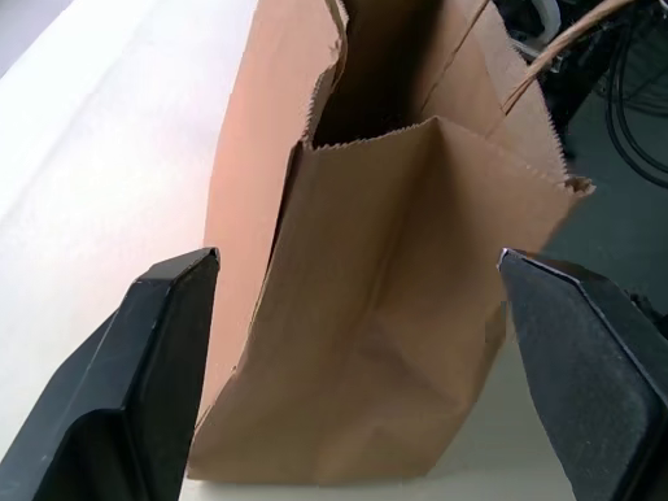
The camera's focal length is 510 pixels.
**Please tell me the depth of point (x=313, y=373) as seen from the camera. (Unit: centimetres)**
about 15.5 cm

**When you look at this picture and think about how far things are from the camera, which would you say is nearer, point (x=424, y=171) or point (x=388, y=301)?**
point (x=424, y=171)

**Point (x=65, y=30) is how far from the camera (centimetres)?**
about 37.3 cm

**How far is point (x=184, y=240) from where the picture was taken (centimetres)?**
about 27.5 cm

